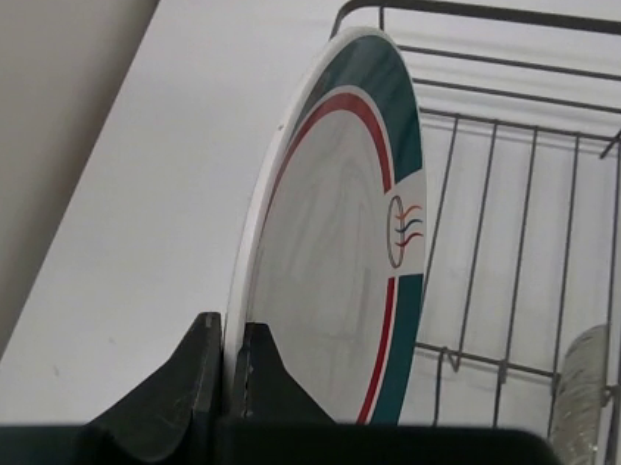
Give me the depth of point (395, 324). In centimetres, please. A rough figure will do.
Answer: About 26 centimetres.
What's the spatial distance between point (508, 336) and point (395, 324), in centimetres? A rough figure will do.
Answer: About 19 centimetres.
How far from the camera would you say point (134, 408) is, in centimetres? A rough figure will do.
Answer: About 8 centimetres.
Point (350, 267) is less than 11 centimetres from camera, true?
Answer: Nope.
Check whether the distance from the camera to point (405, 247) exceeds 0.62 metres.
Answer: Nope.
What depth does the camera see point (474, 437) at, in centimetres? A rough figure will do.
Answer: About 3 centimetres.
